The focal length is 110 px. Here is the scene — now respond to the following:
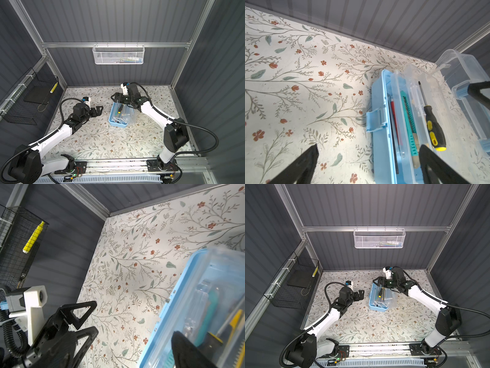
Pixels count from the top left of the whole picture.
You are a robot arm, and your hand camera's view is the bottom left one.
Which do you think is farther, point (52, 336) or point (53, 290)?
point (53, 290)

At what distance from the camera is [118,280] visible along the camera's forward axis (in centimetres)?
46.7

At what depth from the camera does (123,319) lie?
0.40 metres

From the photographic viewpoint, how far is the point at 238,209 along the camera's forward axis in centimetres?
25.5

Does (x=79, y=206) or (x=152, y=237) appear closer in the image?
(x=152, y=237)

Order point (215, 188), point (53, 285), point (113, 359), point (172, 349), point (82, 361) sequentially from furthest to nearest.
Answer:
point (53, 285)
point (82, 361)
point (113, 359)
point (215, 188)
point (172, 349)

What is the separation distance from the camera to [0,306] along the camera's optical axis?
192 millimetres

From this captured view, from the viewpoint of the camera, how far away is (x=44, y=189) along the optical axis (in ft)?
1.67

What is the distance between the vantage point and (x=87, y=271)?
2.303 ft

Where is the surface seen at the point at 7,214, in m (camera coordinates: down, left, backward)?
(-0.215, 0.425, -0.426)

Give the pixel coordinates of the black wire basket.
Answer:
(1,261)

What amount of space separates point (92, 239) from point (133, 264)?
0.38m

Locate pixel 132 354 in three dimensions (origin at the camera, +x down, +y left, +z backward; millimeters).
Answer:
(214, -28, -344)

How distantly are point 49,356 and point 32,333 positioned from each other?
6.71 inches

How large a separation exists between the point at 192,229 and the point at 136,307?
0.889 ft

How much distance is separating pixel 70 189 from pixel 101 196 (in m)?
0.15

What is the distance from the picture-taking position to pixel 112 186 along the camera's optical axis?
500 millimetres

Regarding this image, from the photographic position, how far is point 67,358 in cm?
8.5
